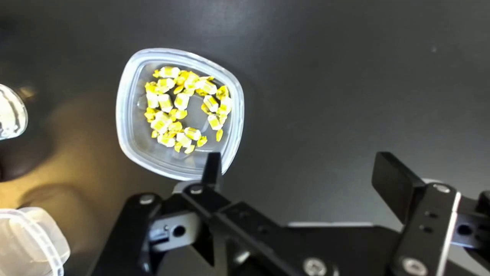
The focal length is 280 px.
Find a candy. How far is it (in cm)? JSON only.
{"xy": [209, 102], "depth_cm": 39.9}
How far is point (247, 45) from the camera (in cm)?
38.4
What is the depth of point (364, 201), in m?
0.424
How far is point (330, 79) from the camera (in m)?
0.378
